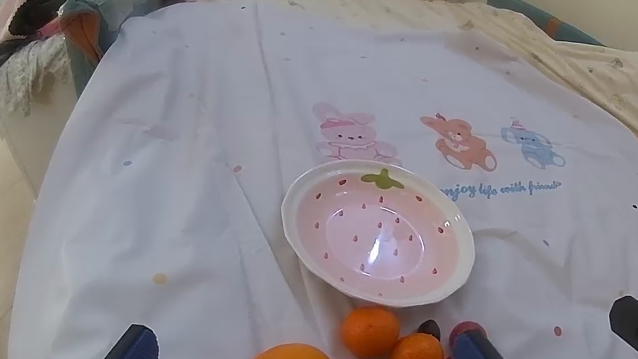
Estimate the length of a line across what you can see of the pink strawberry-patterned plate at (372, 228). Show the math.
True size ≈ 19.7 cm
Edges: (289, 188), (467, 277)
Size in pixels = √((467 - 289)² + (277 - 188)²) = 199 px
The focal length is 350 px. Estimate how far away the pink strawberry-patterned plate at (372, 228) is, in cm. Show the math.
Depth = focal length × true size / size in pixels = 350 × 19.7 / 199 = 34.6 cm
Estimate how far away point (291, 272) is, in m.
0.30
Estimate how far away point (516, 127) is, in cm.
52.7
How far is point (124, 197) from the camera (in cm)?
32.2
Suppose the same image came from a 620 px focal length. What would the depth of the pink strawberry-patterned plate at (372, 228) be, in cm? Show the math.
Depth = focal length × true size / size in pixels = 620 × 19.7 / 199 = 61.4 cm
